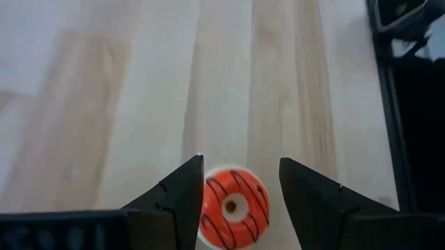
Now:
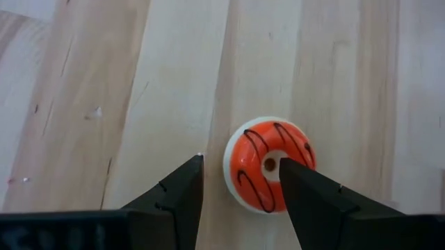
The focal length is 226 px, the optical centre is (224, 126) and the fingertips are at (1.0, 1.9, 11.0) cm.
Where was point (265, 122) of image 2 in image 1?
[224, 170]
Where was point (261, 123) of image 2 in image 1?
[220, 171]
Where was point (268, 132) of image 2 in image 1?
[226, 180]
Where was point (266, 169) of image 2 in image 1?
[227, 211]
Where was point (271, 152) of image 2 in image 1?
[230, 196]
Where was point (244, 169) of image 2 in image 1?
[207, 213]
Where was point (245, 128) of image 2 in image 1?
[207, 177]
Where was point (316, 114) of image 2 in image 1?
[269, 160]
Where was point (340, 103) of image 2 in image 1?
[288, 149]
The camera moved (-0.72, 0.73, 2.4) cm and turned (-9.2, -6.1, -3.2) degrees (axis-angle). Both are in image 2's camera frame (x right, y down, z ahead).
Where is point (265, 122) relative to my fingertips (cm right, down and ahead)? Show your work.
Same point in image 1: (224, 170)
Lens distortion: small
Corrected for the turn = (224, 170) rotated by (9.2, 6.1, 3.2) degrees = (247, 134)
Shift in x = 247 − 265 = -18 px
Pixels from centre = 247 − 224 = 23 px
Depth = (focal length × move right − pixels from centre × move ahead) / shift = (226 × (-0.72) − 23 × 2.4) / (-18) = (-162.72 − 55.2) / (-18) = -217.92 / (-18) = 12.1 cm
Right of the camera = (x − centre x) × depth / focal length = (265 − 224) × 12.1 / 226 = 2.2 cm
Down from the camera = (y − centre y) × depth / focal length = (122 − 126) × 12.1 / 226 = -0.2 cm
From the fingertips = (right, down, depth) − fingertips = (2.2, -0.2, 12.1) − (1.0, 1.9, 11.0) = (1.2, -2.1, 1.1) cm
Between the fingers? no
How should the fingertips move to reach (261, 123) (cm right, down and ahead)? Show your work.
Same point in image 1: (220, 171)
Lens distortion: small
Corrected for the turn = (220, 171) rotated by (9.2, 6.1, 3.2) degrees = (243, 135)
Shift in x = 243 − 261 = -18 px
Pixels from centre = 243 − 224 = 19 px
Depth = (focal length × move right − pixels from centre × move ahead) / shift = (226 × (-0.72) − 19 × 2.4) / (-18) = (-162.72 − 45.6) / (-18) = -208.32 / (-18) = 11.6 cm
Right of the camera = (x − centre x) × depth / focal length = (261 − 224) × 11.6 / 226 = 1.9 cm
Down from the camera = (y − centre y) × depth / focal length = (123 − 126) × 11.6 / 226 = -0.2 cm
From the fingertips = (right, down, depth) − fingertips = (1.9, -0.2, 11.6) − (1.0, 1.9, 11.0) = (0.9, -2.1, 0.6) cm
Between the fingers? maybe
